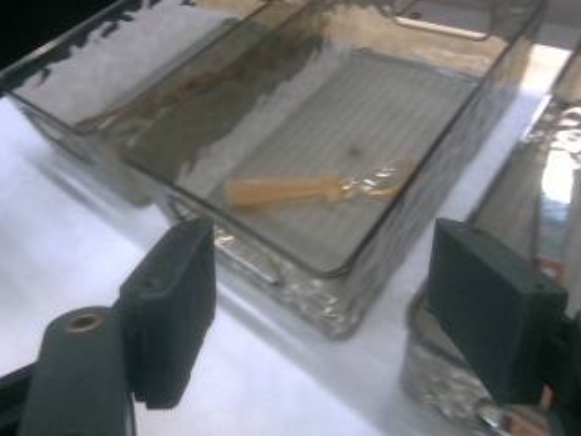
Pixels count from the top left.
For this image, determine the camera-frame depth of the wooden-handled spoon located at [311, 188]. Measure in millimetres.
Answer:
273 millimetres
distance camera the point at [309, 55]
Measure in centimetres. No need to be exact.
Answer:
34 centimetres
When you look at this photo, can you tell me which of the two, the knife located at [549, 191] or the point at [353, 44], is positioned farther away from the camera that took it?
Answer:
The point at [353, 44]
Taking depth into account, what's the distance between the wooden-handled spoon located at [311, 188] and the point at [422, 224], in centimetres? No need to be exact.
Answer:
8 centimetres
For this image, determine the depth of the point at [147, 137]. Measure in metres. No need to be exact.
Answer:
0.24 metres
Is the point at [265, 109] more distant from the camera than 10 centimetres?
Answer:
Yes
